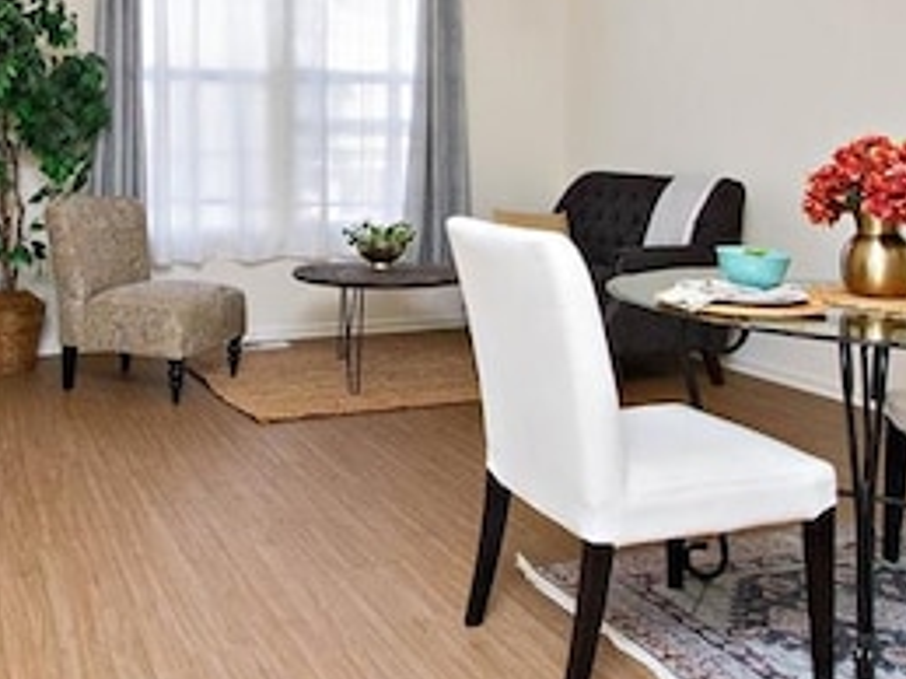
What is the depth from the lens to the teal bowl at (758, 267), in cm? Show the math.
Edge pixels: (716, 262), (789, 271)
Real span across the view ≈ 16.3 cm
Span in the image = sqrt((789 - 716)^2 + (271 - 262)^2) = 74 px
Focal length ≈ 1130 px
Distance = focal length * real span / span in the image = 1130 * 16.3 / 74 = 248.9 cm
